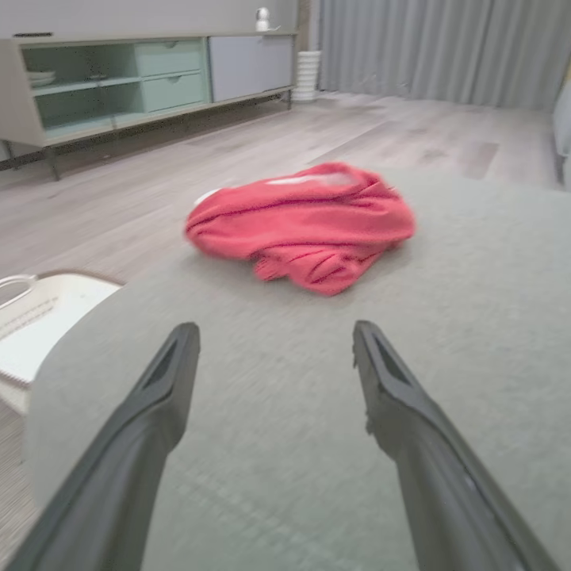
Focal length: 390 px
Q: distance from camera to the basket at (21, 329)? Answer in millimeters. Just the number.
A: 679
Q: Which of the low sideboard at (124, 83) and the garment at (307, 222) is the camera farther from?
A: low sideboard
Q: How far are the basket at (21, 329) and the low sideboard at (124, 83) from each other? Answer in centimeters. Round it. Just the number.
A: 143
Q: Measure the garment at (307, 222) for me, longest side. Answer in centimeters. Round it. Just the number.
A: 14
